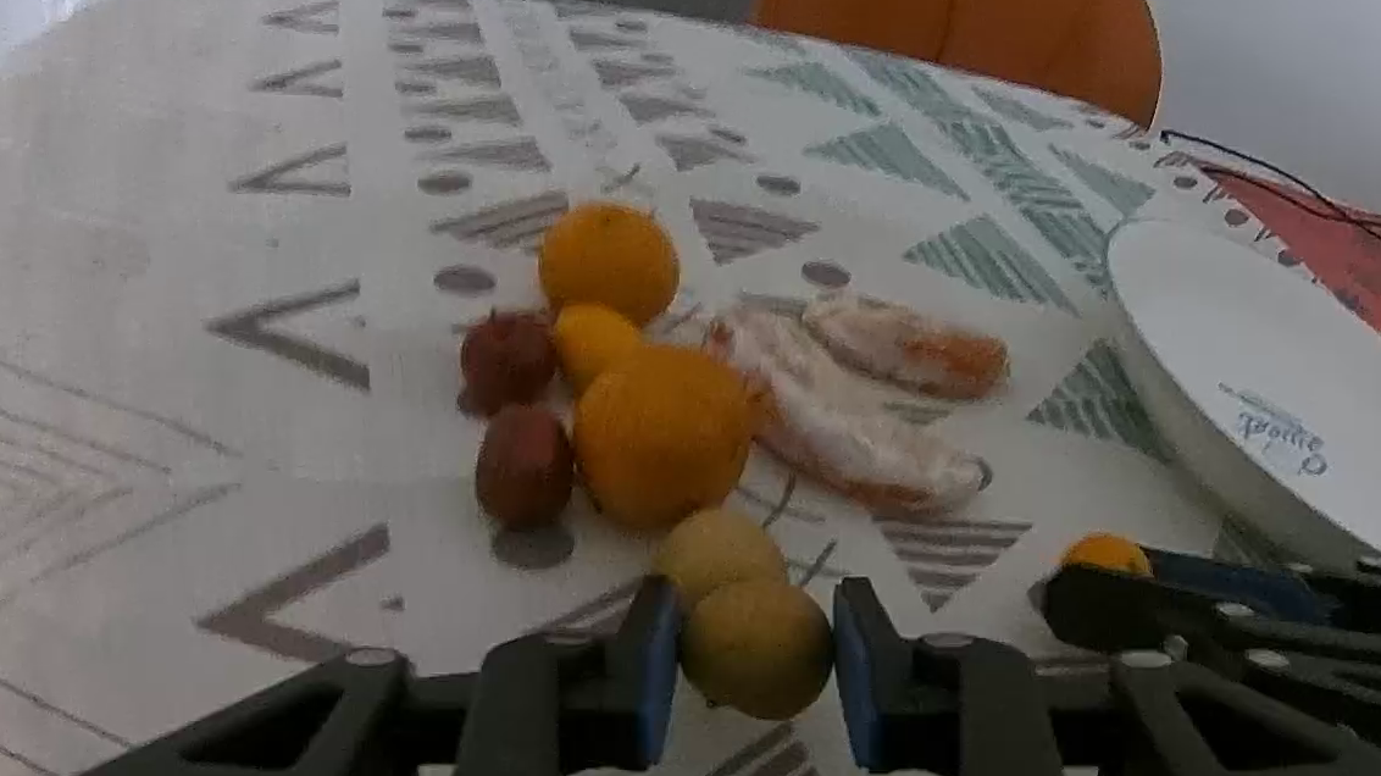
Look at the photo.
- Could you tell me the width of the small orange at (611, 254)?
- Looks like 3.9 centimeters.
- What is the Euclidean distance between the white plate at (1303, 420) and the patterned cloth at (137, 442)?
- Estimated: 41.4 centimeters.
